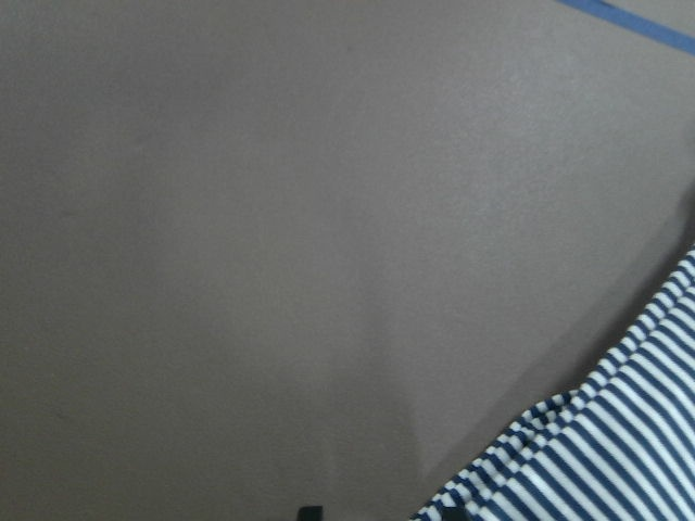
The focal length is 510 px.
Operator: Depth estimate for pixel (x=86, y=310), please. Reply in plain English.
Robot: Pixel (x=86, y=310) sits 166 mm from the camera.
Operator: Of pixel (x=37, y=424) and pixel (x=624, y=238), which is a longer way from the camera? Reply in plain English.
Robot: Of pixel (x=37, y=424) and pixel (x=624, y=238), the one sitting further away is pixel (x=624, y=238).
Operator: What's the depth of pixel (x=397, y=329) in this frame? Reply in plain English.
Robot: Pixel (x=397, y=329) lies at roughly 183 mm from the camera.
